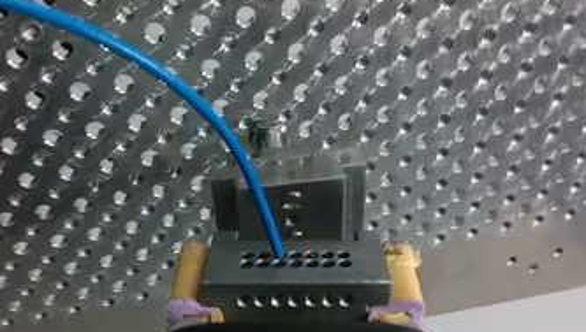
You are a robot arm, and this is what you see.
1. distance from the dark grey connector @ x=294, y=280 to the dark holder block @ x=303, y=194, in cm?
Roughly 3.2 centimeters in a straight line.
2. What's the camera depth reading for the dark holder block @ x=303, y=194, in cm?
It's roughly 13.7 centimeters from the lens.
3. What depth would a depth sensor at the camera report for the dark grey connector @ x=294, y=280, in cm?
11.1 centimeters from the camera.
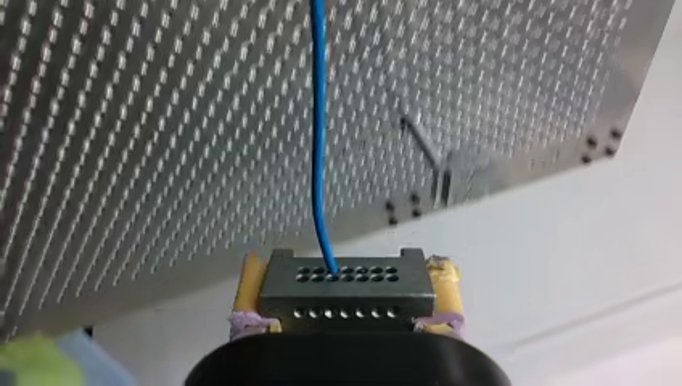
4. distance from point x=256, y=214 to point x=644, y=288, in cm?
Roughly 84.2 centimeters in a straight line.
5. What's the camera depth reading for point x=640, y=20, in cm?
It's roughly 43.2 centimeters from the lens.
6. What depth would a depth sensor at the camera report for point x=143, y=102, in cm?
36.0 centimeters from the camera.
